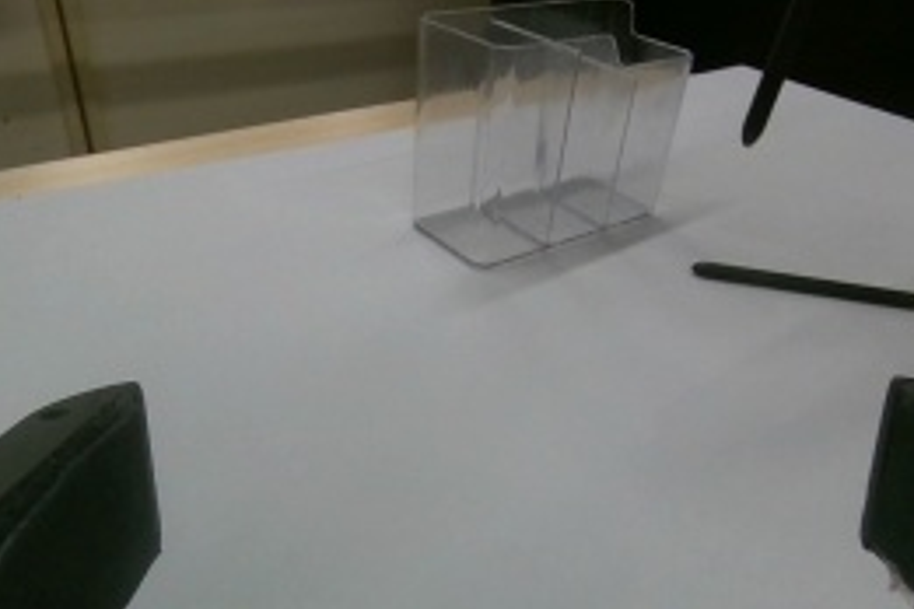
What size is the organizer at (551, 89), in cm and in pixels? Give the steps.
True size ≈ 12.0 cm
Edge pixels: (551, 5), (551, 246)
Size in the image = 246 - 5 = 241 px
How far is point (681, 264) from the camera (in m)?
0.37
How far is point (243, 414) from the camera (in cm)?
26.3
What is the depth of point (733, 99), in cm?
58.9
